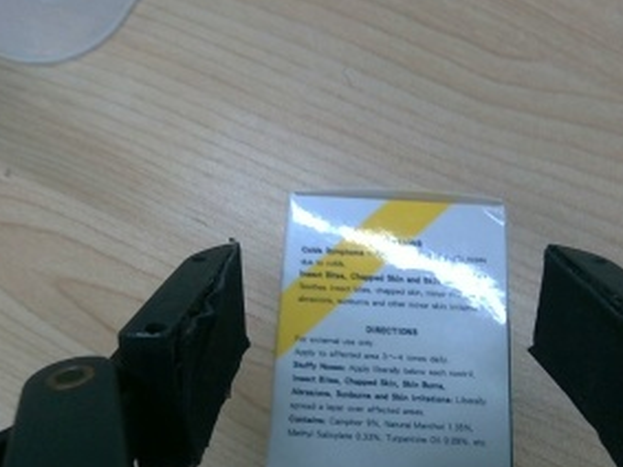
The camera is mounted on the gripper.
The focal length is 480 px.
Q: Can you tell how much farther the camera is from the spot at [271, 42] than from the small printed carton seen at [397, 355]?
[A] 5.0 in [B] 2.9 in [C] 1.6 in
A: B
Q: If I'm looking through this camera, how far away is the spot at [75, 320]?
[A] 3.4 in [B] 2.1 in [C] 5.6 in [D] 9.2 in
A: C
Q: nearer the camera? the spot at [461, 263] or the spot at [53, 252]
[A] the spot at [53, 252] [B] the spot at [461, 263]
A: B
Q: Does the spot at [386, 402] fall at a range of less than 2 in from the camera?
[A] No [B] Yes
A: A
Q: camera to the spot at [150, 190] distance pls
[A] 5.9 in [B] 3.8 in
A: A
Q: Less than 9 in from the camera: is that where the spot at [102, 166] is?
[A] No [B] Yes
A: B
